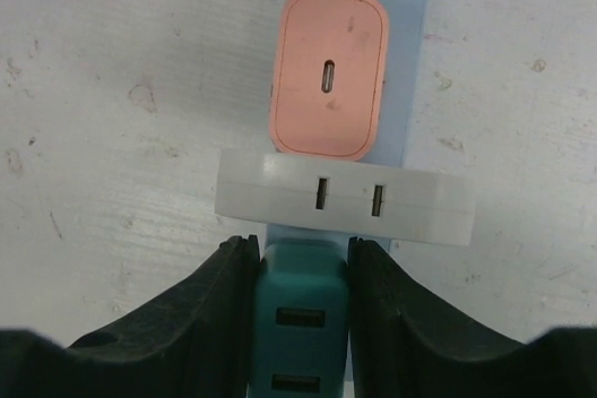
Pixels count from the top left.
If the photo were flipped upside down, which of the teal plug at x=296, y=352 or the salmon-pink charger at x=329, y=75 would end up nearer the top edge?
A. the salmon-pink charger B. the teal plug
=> B. the teal plug
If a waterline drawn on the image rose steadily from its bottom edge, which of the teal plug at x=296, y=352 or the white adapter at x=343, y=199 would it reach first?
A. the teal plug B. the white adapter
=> A. the teal plug
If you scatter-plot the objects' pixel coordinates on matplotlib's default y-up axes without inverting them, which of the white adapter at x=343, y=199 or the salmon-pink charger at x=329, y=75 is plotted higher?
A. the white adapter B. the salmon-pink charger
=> A. the white adapter
